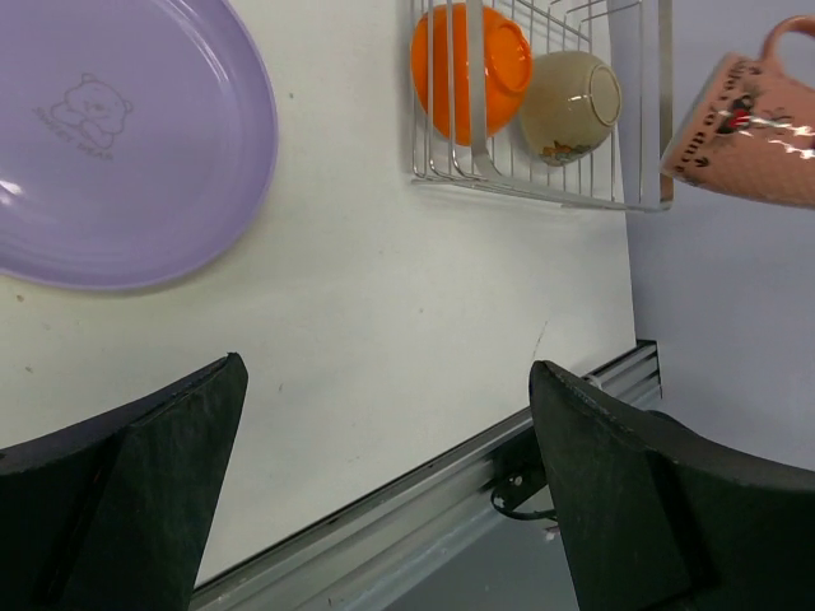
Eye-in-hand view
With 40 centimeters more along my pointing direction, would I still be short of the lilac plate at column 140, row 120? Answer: No.
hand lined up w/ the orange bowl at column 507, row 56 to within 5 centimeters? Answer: No.
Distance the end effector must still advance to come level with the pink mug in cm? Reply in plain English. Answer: Looks like 14.7 centimeters.
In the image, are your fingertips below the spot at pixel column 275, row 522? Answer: No.
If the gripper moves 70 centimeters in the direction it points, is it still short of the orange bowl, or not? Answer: No.
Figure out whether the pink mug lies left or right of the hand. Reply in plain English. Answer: I'm going with right.
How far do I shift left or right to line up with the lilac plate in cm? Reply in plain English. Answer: About 15.1 centimeters left.
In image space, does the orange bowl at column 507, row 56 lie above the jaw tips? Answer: Yes.
